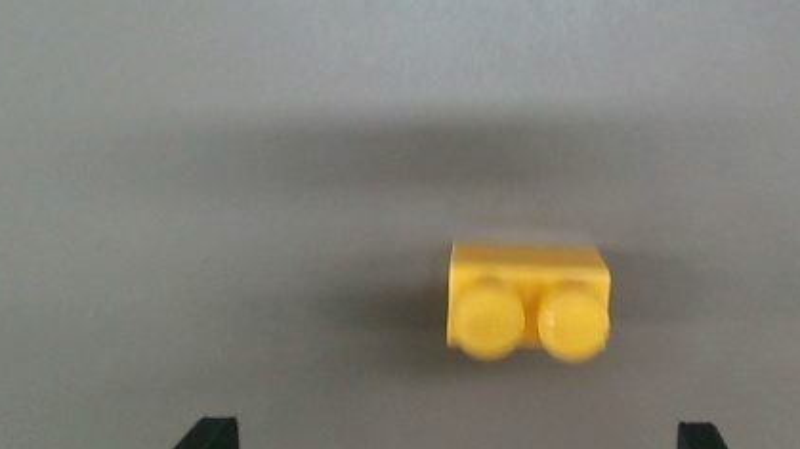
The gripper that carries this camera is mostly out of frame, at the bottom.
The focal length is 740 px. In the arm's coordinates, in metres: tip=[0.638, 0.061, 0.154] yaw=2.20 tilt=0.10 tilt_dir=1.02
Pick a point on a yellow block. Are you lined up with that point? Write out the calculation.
Yellow block: pixel (512, 293)
Where the gripper would land: (469, 254)
Error right in the picture ≈ 0.016 m
Error up in the picture ≈ -0.009 m
Picture right, in the arm's axes = (cos(yaw), sin(yaw)) = (cos(2.20), sin(2.20)) = (-0.589, 0.808)
Picture up, in the arm's axes = (-sin(yaw), cos(yaw)) = (-0.808, -0.589)
Move = error right × picture right + error up × picture up = 0.016 × (-0.589, 0.808) + (-0.009) × (-0.808, -0.589) = (-0.002, 0.018) m
Target = tip + move = (0.638, 0.061) + (-0.002, 0.018) = (0.636, 0.079) m
Distance to move = √((-0.002)² + 0.018²) = 0.018 m
Lined up (within 0.02 m)? 0.018 < 0.02, so yes
